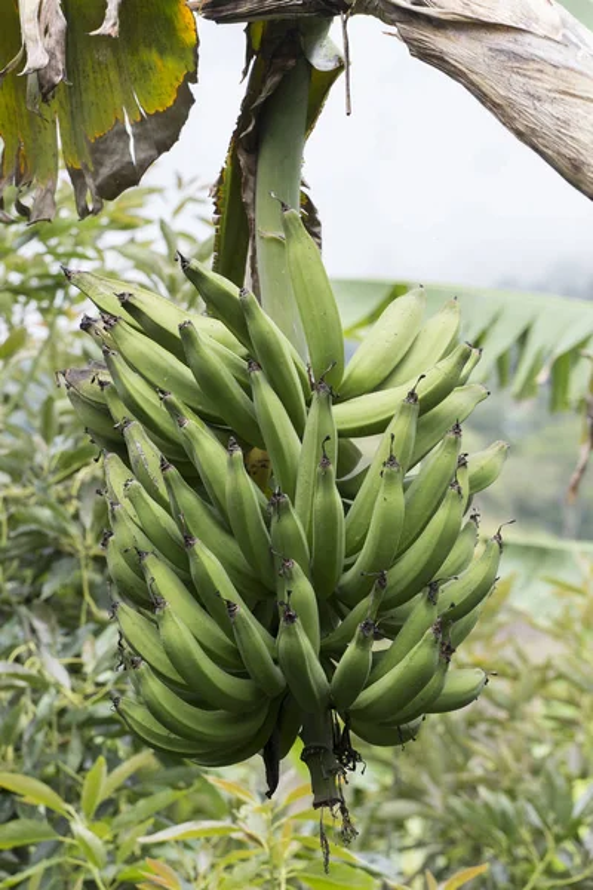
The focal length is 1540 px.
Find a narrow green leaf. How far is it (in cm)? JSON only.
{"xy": [191, 831], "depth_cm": 197.9}
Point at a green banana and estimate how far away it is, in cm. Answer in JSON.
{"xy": [313, 300], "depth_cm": 163.6}
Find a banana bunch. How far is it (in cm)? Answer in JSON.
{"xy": [285, 518], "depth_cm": 149.2}
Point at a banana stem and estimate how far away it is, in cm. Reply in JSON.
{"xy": [288, 189], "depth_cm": 175.1}
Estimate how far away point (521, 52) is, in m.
1.52
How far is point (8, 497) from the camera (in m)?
2.63
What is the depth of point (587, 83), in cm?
148.5
